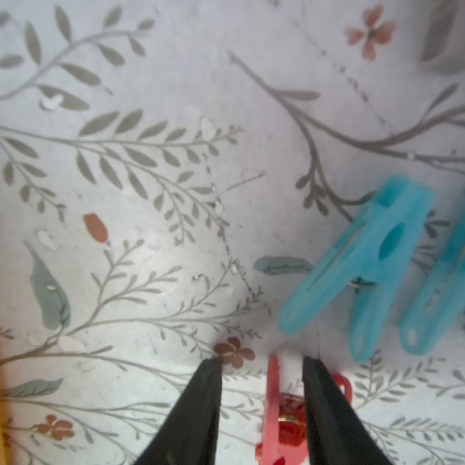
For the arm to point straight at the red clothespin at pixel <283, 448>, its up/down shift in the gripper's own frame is 1 inch down.
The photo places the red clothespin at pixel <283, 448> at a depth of 4 inches.
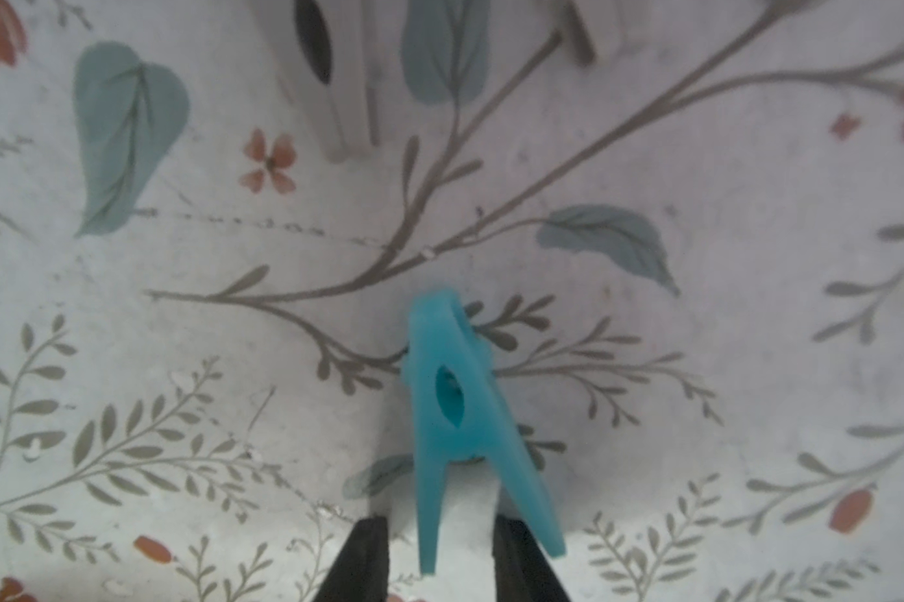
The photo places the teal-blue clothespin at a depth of 3 inches.
